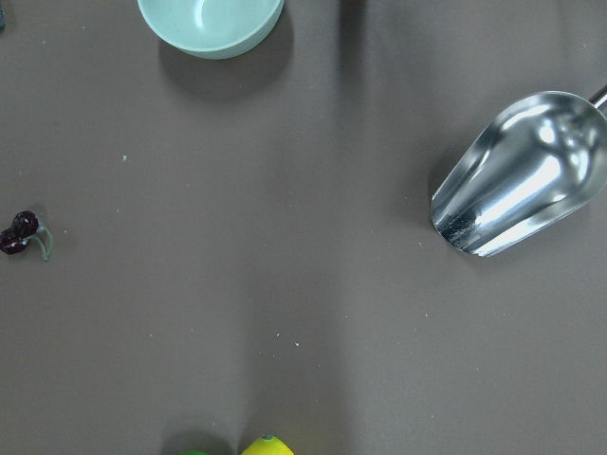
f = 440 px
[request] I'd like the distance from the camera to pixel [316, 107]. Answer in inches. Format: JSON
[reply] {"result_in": 16.1}
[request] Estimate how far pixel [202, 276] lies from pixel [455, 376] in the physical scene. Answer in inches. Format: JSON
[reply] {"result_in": 9.5}
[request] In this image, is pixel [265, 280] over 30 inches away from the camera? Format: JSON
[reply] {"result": false}
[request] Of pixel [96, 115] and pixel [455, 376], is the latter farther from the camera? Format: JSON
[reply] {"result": false}
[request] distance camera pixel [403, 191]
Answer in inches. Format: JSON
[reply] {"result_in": 15.4}
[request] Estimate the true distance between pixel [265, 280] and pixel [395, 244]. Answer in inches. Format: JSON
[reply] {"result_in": 4.8}
